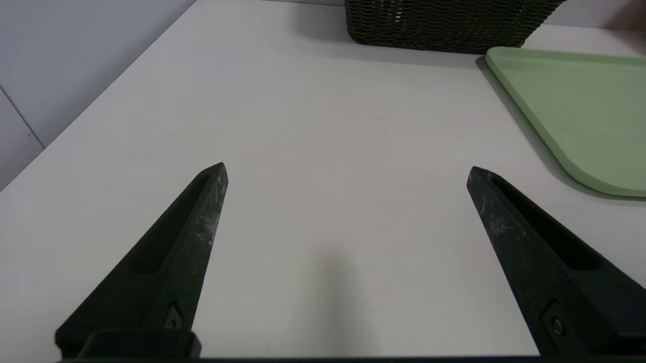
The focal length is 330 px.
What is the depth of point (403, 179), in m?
0.257
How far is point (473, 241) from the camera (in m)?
0.219
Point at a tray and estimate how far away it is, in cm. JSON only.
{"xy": [580, 101], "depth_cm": 36.3}
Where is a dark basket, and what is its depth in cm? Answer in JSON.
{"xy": [444, 25], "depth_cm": 40.6}
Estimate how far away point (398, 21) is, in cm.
40.7
